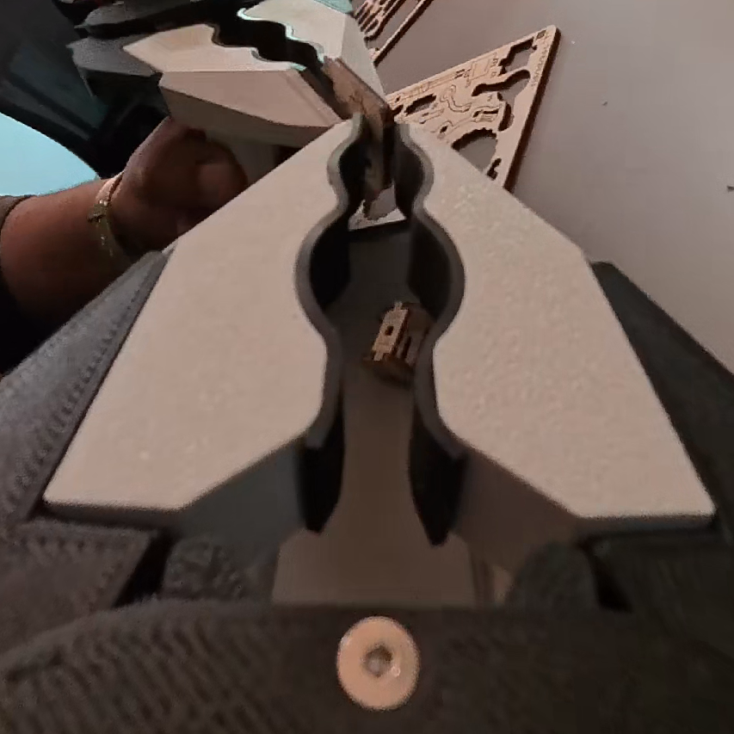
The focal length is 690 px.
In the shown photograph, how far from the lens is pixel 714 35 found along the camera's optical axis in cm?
19.5

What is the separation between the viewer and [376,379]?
0.246m

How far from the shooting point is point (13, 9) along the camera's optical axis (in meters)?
1.322

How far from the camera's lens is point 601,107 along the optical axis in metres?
0.221

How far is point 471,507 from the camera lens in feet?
0.256

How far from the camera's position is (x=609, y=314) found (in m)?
0.086

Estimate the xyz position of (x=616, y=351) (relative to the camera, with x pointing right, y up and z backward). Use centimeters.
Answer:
(2.9, 0.3, -8.2)

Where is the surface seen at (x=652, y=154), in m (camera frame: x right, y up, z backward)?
(0.086, 0.065, -0.195)

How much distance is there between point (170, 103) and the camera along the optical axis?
0.584 ft

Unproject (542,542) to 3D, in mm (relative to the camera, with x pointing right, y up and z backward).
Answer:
(17, -15, -72)

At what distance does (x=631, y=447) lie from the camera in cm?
7.3

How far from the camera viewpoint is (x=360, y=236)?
0.977 feet
